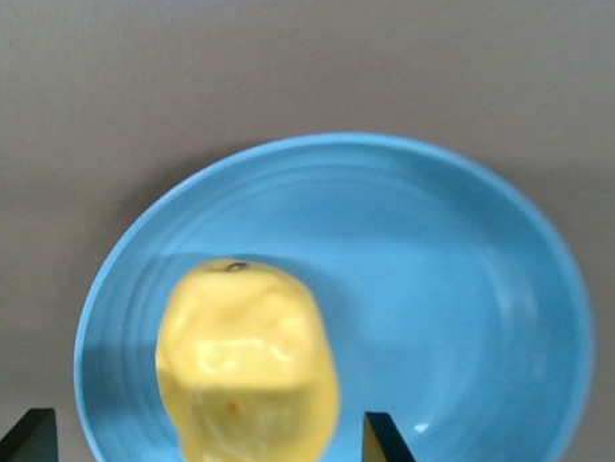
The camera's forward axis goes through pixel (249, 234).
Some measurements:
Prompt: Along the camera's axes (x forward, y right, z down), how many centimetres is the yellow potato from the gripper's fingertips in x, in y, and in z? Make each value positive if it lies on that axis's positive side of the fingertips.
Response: (0.3, 1.0, -1.3)

